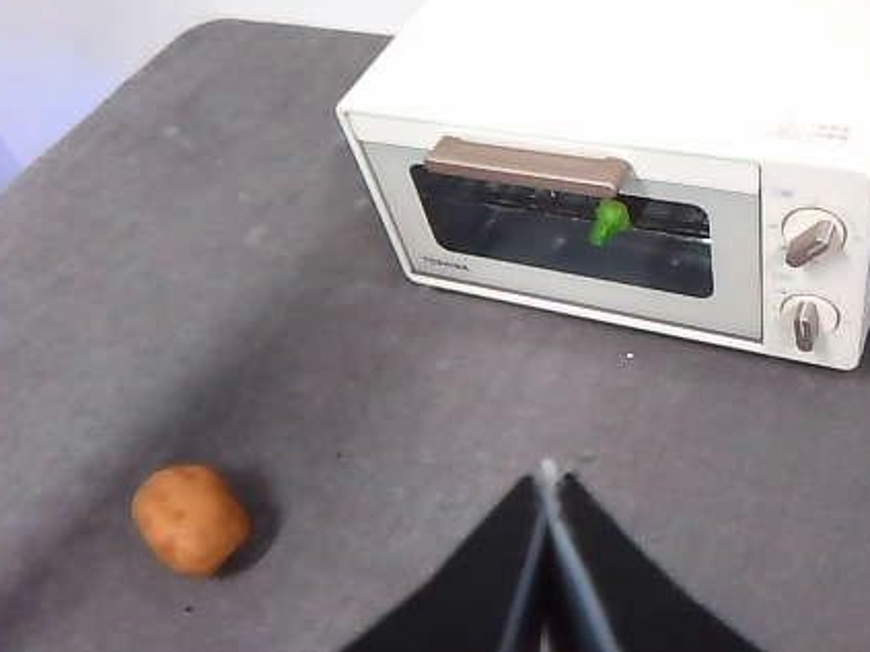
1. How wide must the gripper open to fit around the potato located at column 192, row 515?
Somewhere near 8.3 cm.
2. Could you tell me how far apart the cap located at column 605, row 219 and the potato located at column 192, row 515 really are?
Roughly 33.7 cm in a straight line.
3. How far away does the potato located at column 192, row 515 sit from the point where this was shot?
Around 61.3 cm.
